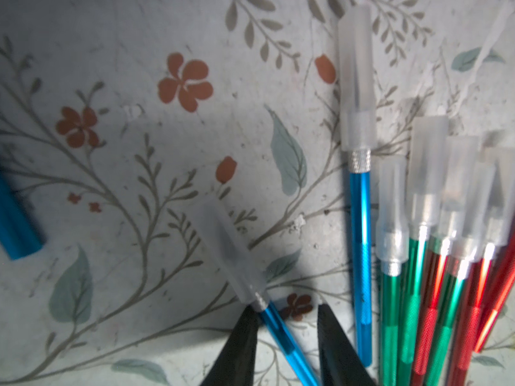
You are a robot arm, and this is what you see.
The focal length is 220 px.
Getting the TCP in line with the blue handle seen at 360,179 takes 2.8 centimetres to the right and 5.6 centimetres up.
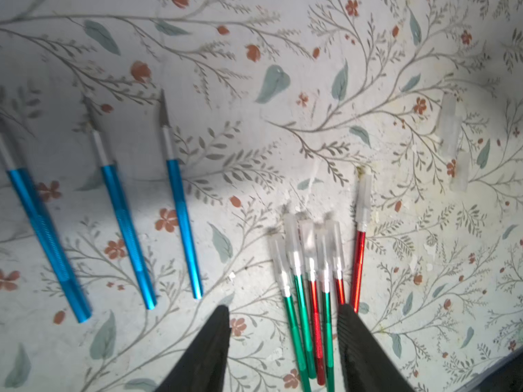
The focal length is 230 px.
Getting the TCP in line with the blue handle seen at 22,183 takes 14.6 centimetres to the left and 2.9 centimetres up.
